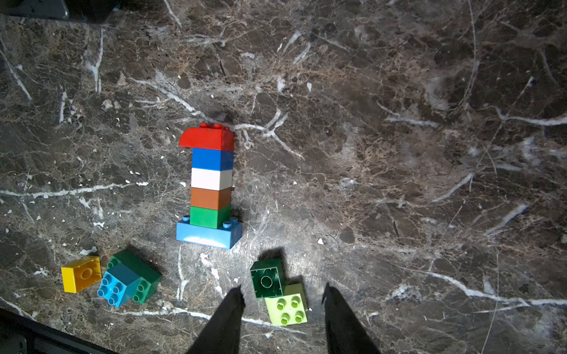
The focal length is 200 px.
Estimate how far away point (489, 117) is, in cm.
18.5
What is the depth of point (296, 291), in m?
0.220
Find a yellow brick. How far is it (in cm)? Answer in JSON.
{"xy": [81, 274], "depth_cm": 26.2}
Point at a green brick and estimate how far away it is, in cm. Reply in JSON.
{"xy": [286, 307], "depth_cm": 22.0}
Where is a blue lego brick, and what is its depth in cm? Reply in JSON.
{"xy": [119, 283], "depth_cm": 23.4}
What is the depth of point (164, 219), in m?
0.257
